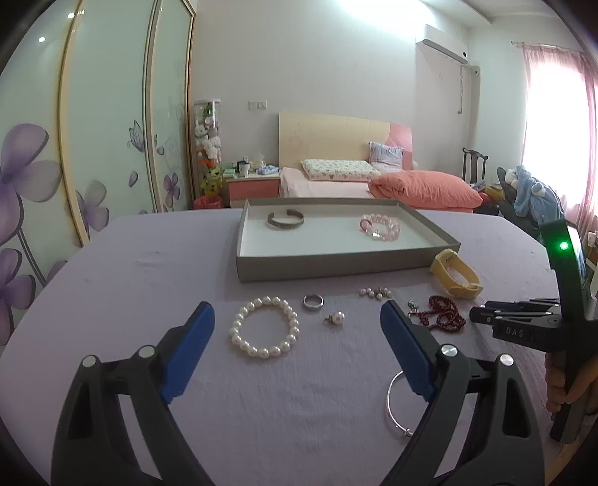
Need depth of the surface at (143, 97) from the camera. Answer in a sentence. From the lens, the surface at (143, 97) is about 0.964 metres away.
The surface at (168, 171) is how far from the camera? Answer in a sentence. From the lens, the surface at (168, 171) is about 1.504 metres away.
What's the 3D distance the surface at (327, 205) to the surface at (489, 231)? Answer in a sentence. A straight line from the surface at (327, 205) to the surface at (489, 231) would be 0.437 metres long.
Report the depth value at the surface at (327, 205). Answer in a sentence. The distance from the camera to the surface at (327, 205) is 0.454 metres.
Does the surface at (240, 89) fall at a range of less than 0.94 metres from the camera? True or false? False
